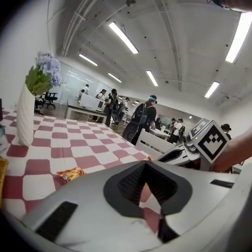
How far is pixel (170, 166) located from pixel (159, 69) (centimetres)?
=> 362.2 cm
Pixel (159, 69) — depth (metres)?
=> 2.433 m
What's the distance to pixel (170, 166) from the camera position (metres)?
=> 0.072 m
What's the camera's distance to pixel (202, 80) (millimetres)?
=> 1598 mm
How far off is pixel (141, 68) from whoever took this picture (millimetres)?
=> 2870 mm
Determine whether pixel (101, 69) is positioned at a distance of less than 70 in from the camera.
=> no
